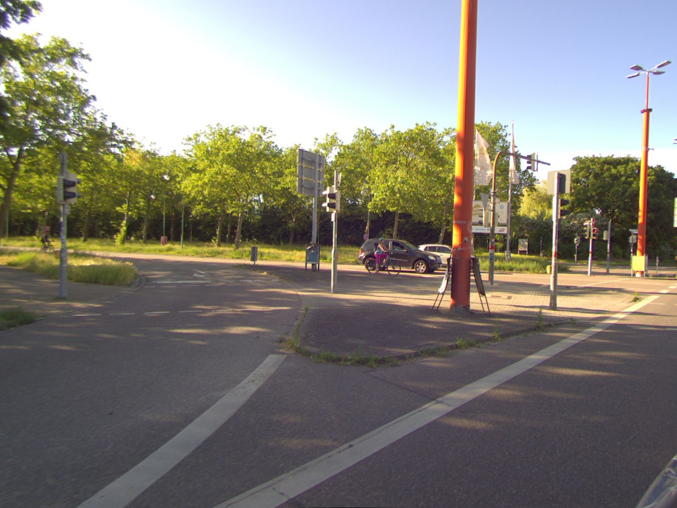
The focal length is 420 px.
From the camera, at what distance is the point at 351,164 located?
48620mm

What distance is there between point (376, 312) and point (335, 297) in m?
2.66

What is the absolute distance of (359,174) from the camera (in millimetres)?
50017

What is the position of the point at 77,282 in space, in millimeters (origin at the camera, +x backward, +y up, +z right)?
(-13800, -873, -8413)

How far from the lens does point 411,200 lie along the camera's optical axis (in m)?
31.3

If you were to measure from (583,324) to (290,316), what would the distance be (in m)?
6.09

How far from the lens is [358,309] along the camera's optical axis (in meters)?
9.09

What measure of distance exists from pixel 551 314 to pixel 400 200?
22492 millimetres

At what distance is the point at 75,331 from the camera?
703 cm

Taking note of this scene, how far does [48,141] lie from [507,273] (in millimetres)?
23989

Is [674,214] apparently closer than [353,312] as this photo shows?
No

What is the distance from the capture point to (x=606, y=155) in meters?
55.9

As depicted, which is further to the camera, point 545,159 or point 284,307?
point 545,159

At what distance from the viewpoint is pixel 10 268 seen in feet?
57.0

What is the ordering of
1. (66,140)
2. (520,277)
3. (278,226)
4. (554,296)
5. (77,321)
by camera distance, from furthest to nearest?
(278,226)
(66,140)
(520,277)
(554,296)
(77,321)

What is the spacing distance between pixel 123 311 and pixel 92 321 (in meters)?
1.07

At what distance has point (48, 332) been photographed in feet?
22.6

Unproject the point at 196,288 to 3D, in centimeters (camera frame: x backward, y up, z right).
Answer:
(-1283, -101, -428)

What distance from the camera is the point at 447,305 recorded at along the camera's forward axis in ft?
34.3

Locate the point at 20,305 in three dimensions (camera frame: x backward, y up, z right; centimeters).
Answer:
(-903, -105, -668)

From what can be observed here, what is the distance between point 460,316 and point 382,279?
26.2 ft

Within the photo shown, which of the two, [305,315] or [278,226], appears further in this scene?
[278,226]

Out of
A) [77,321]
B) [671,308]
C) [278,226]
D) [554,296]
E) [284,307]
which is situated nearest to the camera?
[77,321]
